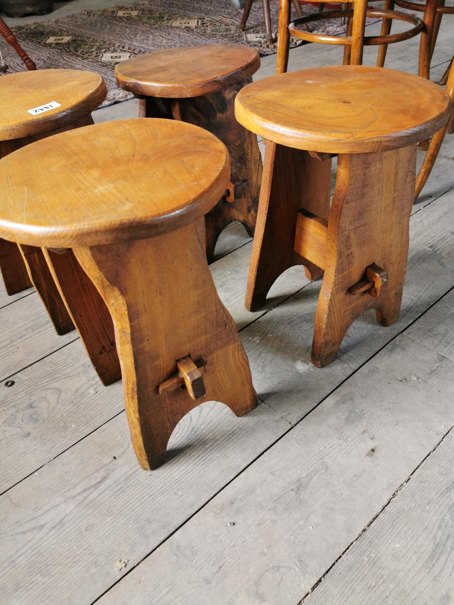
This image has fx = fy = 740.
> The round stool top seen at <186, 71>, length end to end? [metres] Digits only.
0.30
